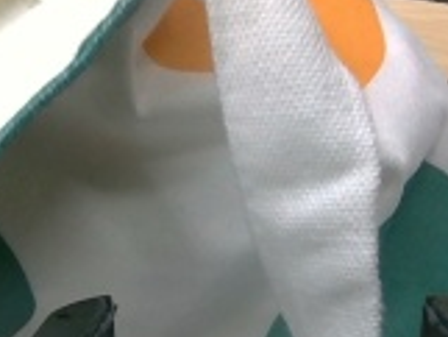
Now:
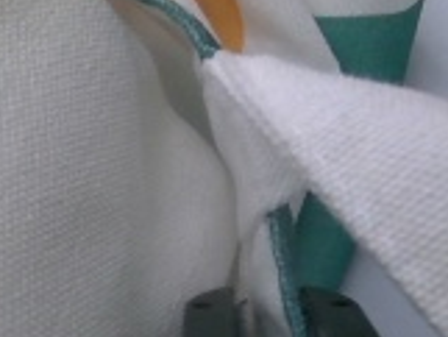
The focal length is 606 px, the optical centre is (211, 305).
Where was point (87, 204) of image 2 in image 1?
[282, 332]
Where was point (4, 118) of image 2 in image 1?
[249, 275]
